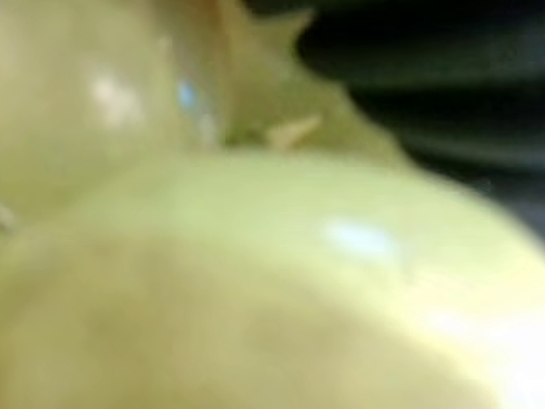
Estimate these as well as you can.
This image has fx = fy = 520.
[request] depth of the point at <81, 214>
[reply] Looks like 2.0 in.
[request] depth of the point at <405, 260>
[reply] Looks like 2.4 in.
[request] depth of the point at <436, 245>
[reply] Looks like 2.5 in.
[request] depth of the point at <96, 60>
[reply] Looks like 2.1 in.
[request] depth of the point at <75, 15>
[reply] Looks like 2.1 in.
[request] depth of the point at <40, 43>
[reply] Looks like 2.1 in.
